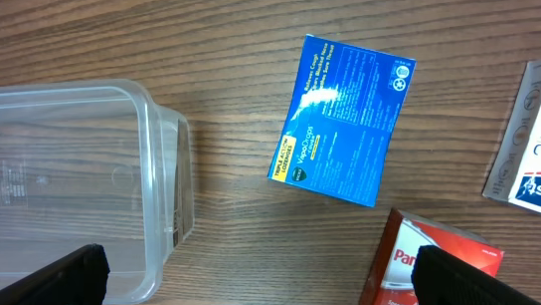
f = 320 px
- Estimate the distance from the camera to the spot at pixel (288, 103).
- approx. 27.2 cm
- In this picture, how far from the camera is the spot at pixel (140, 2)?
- approx. 28.2 cm
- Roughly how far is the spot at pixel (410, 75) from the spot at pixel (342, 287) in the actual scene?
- approx. 17.6 cm
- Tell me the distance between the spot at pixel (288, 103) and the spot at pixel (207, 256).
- approx. 15.1 cm
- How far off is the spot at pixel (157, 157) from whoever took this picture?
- approx. 18.4 cm
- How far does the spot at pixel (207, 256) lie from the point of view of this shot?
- approx. 28.4 cm
